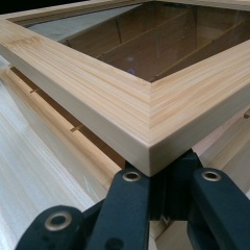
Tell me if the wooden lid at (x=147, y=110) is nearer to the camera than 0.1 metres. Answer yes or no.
Yes
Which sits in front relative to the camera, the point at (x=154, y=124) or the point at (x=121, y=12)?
The point at (x=154, y=124)
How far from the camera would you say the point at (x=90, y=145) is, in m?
0.11 metres
